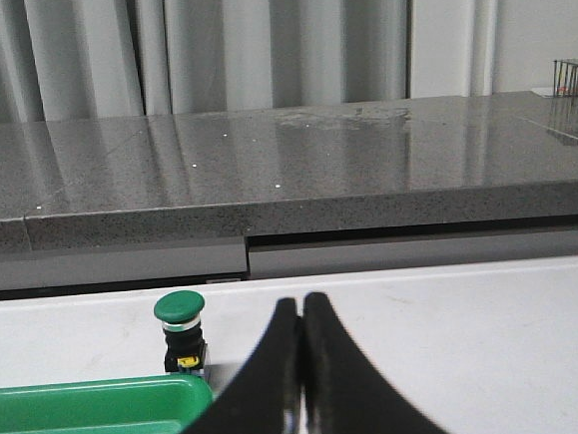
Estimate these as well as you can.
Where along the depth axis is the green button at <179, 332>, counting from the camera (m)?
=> Roughly 0.380 meters
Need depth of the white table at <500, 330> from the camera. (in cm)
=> Roughly 45.4 centimeters
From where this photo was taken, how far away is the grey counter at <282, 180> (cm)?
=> Roughly 59.5 centimeters
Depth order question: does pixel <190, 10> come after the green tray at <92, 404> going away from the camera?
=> Yes
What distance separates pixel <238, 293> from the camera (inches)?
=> Roughly 21.4 inches
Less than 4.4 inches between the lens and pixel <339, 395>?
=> Yes
